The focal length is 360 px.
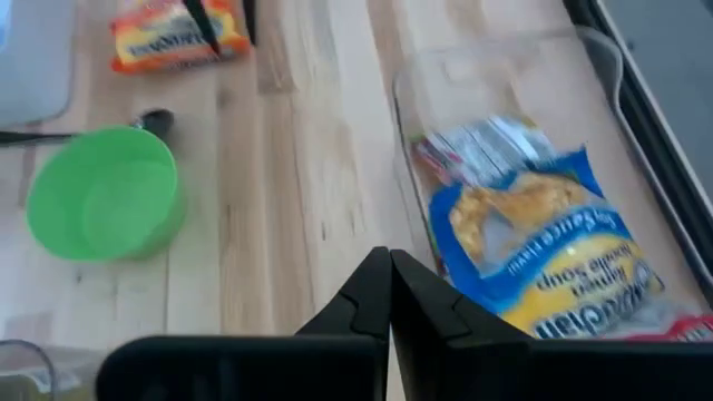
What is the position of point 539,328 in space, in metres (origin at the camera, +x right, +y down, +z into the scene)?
(0.098, 0.068, 0.193)

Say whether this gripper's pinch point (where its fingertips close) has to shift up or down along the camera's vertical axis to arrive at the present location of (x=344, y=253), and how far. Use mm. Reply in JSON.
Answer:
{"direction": "down", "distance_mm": 28}

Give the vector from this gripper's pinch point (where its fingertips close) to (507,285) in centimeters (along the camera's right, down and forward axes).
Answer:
(7.2, 2.8, 8.9)

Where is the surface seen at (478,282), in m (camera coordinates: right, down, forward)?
(0.068, 0.046, 0.201)

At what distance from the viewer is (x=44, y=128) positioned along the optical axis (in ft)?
1.193

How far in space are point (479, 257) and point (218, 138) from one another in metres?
0.275

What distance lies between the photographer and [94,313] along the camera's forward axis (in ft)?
0.983

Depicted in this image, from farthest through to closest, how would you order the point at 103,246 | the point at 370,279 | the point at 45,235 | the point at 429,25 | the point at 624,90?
1. the point at 429,25
2. the point at 624,90
3. the point at 103,246
4. the point at 45,235
5. the point at 370,279

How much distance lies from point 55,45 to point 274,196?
0.918 ft

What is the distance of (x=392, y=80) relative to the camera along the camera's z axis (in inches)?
15.03

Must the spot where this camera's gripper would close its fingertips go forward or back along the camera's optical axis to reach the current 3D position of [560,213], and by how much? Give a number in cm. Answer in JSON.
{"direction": "forward", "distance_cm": 9.6}

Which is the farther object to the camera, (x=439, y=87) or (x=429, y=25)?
(x=429, y=25)

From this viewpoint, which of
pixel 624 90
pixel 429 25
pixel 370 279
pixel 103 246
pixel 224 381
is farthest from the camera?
pixel 429 25

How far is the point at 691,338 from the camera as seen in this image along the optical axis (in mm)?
182

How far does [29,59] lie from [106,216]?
0.157 m

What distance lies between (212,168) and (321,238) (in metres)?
0.128

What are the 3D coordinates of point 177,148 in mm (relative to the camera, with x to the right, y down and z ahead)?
(-176, -51, 355)

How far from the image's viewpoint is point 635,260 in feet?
0.709

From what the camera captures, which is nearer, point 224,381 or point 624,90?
point 224,381

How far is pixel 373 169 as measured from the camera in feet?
1.131

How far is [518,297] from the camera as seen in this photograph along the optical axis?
0.197 m

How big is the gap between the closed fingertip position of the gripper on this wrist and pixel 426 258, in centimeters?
21.3

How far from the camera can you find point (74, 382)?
253mm

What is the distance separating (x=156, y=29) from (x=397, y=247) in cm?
32.4

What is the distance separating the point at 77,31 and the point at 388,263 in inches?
19.76

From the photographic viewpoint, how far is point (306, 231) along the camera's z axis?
32.4 cm

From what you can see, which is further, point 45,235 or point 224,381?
point 45,235
